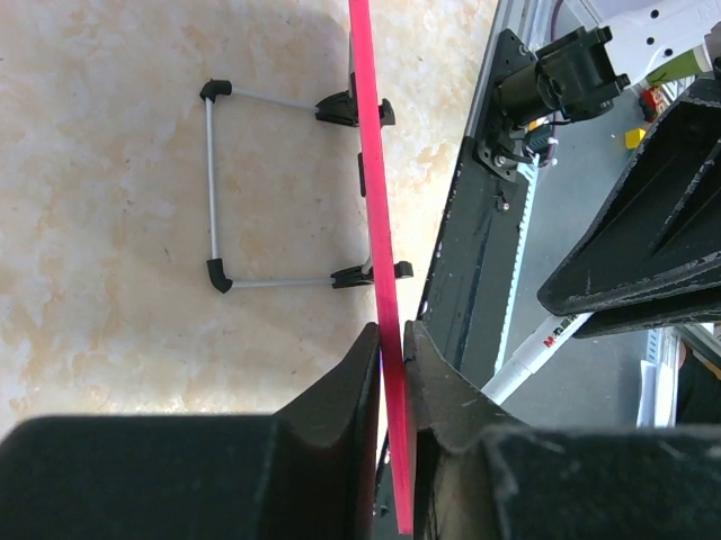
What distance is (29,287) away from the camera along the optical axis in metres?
0.295

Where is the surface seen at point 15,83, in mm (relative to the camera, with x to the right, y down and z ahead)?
(-205, -111, 302)

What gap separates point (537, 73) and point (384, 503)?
0.460m

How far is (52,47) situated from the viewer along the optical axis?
1.034ft

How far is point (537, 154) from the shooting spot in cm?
62.1

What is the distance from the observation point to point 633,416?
689 millimetres

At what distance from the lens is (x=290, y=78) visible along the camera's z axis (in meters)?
0.414

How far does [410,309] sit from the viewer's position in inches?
18.41

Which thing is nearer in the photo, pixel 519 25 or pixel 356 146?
pixel 356 146

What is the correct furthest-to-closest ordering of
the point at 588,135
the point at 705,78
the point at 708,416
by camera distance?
the point at 708,416 > the point at 588,135 > the point at 705,78

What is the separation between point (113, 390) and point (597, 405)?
585mm

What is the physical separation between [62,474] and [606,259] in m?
0.157

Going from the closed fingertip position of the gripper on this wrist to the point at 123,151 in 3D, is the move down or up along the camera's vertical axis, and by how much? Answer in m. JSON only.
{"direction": "up", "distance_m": 0.098}

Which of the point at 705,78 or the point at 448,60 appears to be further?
the point at 448,60

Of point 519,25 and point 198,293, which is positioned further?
point 519,25

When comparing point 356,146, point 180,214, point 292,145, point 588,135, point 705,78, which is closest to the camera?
point 705,78

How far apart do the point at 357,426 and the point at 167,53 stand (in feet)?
1.186

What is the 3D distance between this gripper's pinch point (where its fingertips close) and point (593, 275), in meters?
0.068

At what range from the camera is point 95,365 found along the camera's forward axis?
0.310m

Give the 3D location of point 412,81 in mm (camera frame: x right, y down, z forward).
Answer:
(55, -197, 504)

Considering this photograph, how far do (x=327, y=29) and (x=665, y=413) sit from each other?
71.9 centimetres

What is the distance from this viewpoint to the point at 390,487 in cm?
42.7

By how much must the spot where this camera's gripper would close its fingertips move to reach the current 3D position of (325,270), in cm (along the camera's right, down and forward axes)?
(-3.9, -1.9, 26.7)

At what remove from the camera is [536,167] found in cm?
61.7

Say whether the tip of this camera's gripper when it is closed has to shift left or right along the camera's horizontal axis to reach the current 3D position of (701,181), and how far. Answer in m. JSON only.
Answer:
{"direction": "right", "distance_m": 0.090}

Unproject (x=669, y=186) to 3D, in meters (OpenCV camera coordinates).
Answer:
(0.100, -0.027, 0.149)

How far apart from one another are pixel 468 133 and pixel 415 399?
0.505 meters
